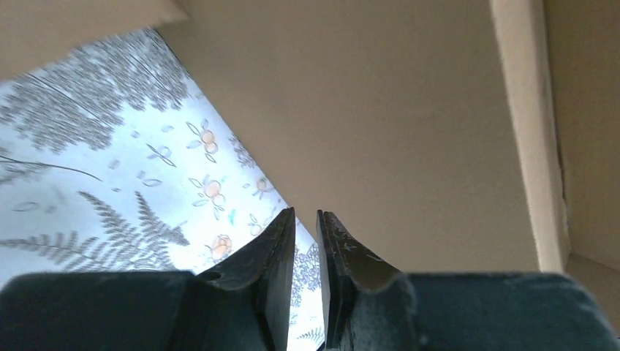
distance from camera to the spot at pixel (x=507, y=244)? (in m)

0.155 meters

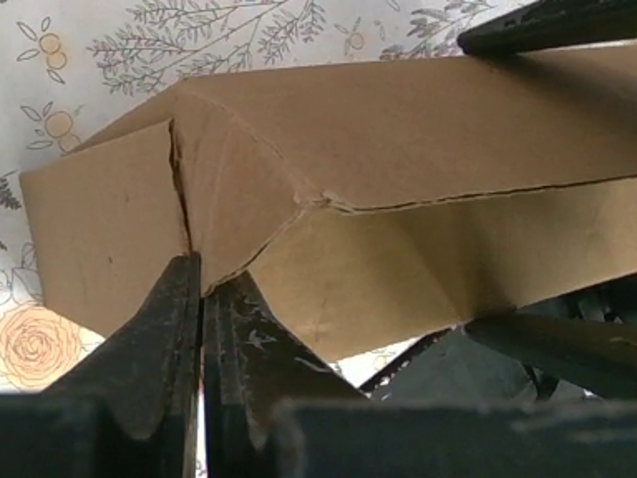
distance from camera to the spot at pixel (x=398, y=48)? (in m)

0.410 meters

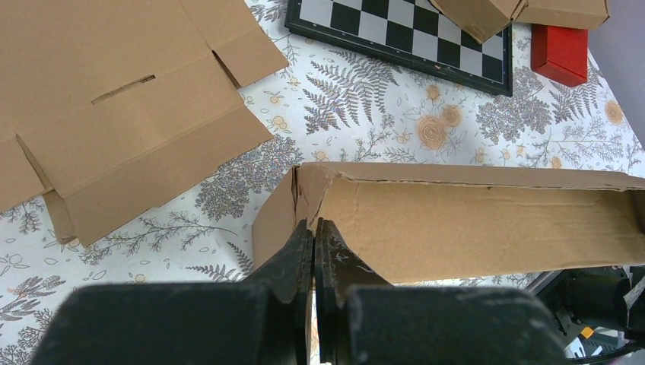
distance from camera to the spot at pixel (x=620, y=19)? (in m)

0.513 meters

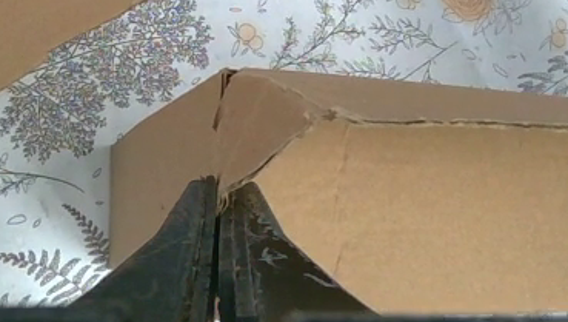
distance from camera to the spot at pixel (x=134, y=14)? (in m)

0.338 meters

